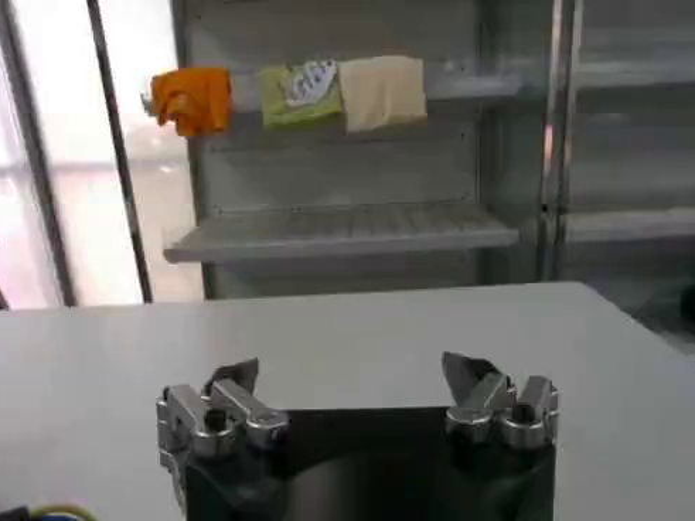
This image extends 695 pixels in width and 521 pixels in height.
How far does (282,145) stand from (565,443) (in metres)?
1.294

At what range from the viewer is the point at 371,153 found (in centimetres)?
147.8

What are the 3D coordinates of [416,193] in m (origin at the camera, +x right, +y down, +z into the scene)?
(0.221, -0.214, 1.509)

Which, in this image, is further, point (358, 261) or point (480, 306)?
point (358, 261)

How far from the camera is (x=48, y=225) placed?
1816 mm

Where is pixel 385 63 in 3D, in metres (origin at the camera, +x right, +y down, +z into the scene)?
(0.087, -0.450, 1.079)

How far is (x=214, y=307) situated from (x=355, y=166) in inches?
37.64

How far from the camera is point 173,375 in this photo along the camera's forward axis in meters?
0.463

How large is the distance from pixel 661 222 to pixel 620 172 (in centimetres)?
34.9

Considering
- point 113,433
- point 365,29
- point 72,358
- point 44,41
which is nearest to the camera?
point 113,433

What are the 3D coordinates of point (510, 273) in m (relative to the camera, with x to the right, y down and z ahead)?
(0.454, 0.038, 1.313)

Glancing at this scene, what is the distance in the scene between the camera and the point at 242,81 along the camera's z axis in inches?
44.56

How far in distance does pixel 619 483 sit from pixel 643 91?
4.787ft

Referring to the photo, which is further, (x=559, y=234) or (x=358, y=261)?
(x=358, y=261)

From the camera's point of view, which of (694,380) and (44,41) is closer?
(694,380)

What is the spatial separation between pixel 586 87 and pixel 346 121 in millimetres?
554

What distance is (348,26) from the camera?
1.412 meters

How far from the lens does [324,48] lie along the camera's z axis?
4.697 ft

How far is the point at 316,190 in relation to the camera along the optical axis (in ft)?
4.974

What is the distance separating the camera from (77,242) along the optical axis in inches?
72.42

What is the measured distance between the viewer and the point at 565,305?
57.8cm

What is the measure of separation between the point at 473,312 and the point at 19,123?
6.145 feet

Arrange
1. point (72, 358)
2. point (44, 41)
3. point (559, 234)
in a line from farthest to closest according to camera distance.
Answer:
point (44, 41) → point (559, 234) → point (72, 358)
